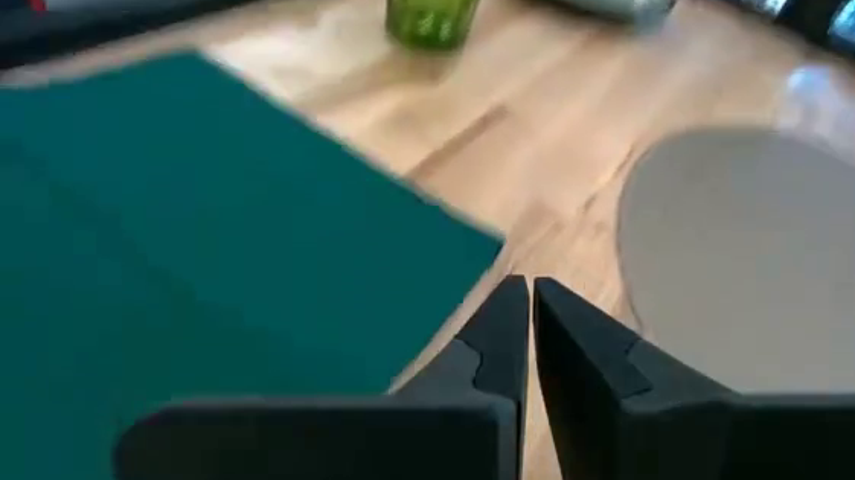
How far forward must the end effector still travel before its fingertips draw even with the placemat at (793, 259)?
approximately 183 mm
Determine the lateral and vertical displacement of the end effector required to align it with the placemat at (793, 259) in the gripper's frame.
178 mm right and 75 mm down
